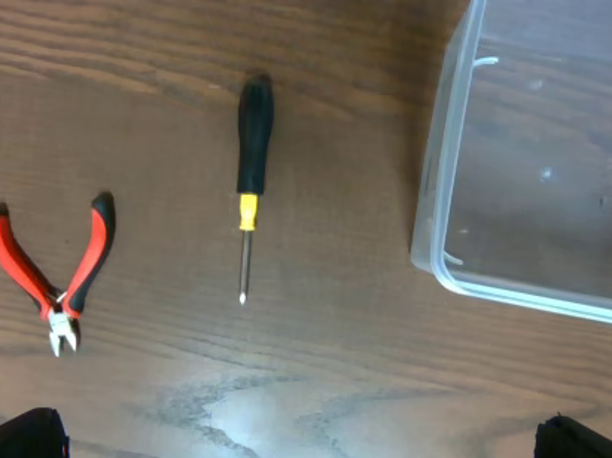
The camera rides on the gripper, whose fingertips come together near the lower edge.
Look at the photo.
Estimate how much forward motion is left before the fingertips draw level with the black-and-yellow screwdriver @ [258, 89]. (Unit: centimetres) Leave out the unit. 28
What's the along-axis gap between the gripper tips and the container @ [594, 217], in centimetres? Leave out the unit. 25
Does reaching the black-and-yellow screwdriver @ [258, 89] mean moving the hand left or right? left
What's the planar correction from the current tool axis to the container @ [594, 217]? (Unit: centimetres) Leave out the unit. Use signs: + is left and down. -21, 4
